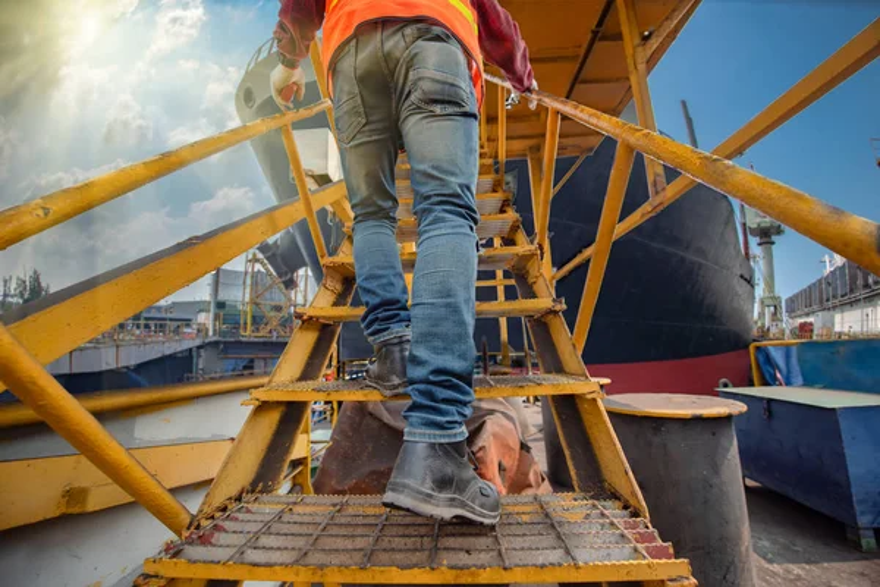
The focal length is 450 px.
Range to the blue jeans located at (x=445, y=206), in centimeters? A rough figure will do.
91 cm.
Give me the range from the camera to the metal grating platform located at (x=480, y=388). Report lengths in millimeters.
962 mm.
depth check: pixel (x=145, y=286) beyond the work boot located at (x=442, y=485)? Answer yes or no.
Yes.
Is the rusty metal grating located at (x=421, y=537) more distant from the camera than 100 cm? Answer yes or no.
No.
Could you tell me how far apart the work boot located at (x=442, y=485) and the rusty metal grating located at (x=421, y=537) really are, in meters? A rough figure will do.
0.11 m.
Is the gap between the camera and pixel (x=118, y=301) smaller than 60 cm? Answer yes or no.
No.
